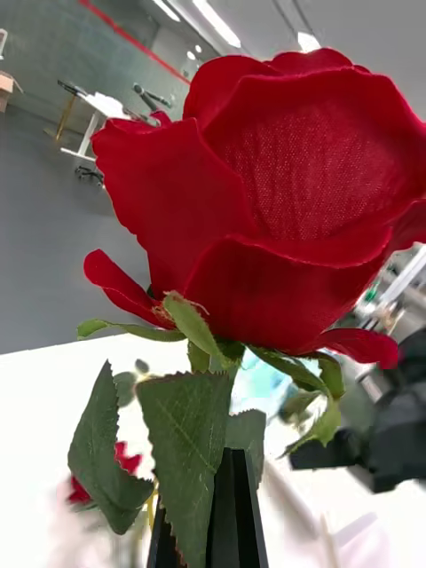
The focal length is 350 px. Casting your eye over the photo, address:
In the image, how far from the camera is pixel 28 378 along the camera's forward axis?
20.96 inches

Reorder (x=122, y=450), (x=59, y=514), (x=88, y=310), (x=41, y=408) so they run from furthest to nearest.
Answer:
(x=88, y=310) → (x=41, y=408) → (x=122, y=450) → (x=59, y=514)

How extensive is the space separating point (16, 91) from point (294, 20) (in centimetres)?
346.9

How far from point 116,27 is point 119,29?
0.04 meters

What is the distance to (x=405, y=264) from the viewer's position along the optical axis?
479.2 centimetres

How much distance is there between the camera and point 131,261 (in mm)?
3013

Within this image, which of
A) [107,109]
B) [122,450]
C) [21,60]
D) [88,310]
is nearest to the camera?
[122,450]

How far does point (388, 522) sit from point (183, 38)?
6.04 meters

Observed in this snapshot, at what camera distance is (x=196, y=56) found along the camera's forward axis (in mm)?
5297

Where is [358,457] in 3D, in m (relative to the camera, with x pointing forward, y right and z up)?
(0.310, 0.132, -0.156)

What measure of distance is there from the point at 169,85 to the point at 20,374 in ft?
18.88

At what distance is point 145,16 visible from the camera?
4.64 m

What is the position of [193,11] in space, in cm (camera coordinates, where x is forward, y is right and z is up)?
(477.9, -23.8, 378.9)

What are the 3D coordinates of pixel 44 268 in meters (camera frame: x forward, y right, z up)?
(2.268, -1.087, 0.103)

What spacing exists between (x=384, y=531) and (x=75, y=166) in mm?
4768

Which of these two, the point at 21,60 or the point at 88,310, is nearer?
the point at 88,310

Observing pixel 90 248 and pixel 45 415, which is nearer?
pixel 45 415

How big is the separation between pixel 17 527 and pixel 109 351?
0.34 meters

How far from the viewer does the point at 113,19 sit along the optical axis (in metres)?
4.46

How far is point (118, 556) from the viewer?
39.3cm

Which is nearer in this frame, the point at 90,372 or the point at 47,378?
the point at 47,378

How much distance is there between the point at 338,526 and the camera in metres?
0.59

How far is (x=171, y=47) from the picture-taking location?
5038mm
